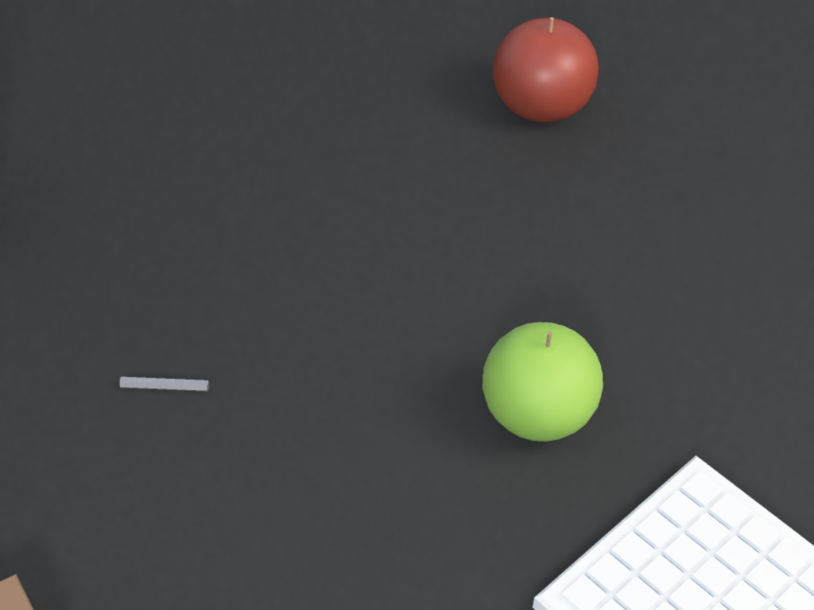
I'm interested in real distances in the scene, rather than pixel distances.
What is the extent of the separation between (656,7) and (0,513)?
0.619 meters

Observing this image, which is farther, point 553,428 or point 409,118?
point 409,118

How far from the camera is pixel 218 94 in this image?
969 millimetres

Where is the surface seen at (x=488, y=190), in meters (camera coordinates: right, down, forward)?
(0.054, -0.076, 0.910)

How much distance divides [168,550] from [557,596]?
8.04 inches

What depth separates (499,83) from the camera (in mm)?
932

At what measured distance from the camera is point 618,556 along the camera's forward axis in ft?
2.316

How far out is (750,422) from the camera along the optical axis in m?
0.785

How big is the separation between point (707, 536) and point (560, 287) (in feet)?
0.660

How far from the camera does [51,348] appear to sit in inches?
31.89

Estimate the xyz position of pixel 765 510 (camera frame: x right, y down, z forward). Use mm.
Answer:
(190, 109, 729)

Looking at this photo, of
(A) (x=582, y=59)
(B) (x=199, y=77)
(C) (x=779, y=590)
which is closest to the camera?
(C) (x=779, y=590)

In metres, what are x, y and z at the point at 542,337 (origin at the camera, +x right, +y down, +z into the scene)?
(0.074, 0.018, 0.744)

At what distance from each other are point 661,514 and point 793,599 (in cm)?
7.9

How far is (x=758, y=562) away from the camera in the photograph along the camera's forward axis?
70.7 cm

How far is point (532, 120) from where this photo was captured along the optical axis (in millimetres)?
944

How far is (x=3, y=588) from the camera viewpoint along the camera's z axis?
2.156 ft

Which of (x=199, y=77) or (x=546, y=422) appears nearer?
(x=546, y=422)

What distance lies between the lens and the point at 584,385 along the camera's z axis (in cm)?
73.6

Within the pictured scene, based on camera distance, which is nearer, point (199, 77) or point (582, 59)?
point (582, 59)

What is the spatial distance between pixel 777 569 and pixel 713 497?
5.1 centimetres

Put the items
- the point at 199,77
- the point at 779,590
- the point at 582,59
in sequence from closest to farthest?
the point at 779,590, the point at 582,59, the point at 199,77

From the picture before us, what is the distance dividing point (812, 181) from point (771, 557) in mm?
316
